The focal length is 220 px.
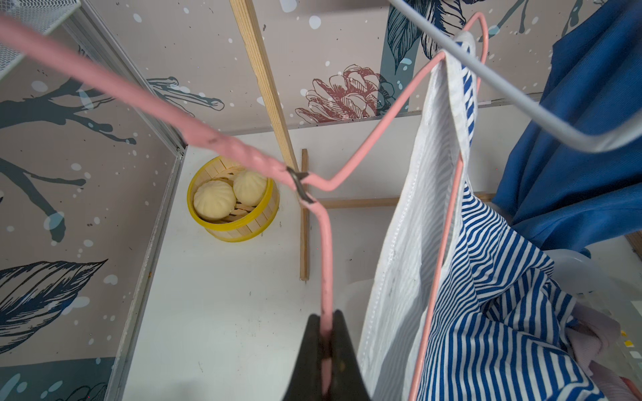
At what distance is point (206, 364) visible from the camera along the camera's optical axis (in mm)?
350

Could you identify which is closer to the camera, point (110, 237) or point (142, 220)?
point (110, 237)

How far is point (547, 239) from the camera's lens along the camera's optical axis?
0.34 metres

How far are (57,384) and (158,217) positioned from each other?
29.5 centimetres

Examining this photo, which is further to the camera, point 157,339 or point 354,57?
point 354,57

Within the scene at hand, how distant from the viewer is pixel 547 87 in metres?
0.34

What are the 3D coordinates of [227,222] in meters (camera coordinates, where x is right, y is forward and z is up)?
(-0.178, 0.436, -0.047)

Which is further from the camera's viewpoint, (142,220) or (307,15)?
(142,220)

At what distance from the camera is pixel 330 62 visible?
51.9 centimetres

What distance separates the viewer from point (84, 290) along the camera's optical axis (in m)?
0.36

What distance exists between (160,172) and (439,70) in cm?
63.8

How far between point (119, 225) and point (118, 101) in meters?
0.24

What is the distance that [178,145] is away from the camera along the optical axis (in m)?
0.60

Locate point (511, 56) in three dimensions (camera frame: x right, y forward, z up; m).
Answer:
(0.475, 0.556, 0.323)

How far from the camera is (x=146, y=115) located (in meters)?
0.52

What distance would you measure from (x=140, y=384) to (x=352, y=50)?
69.0 centimetres

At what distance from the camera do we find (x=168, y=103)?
546mm

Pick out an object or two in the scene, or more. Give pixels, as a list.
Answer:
- pink hanger [326, 256]
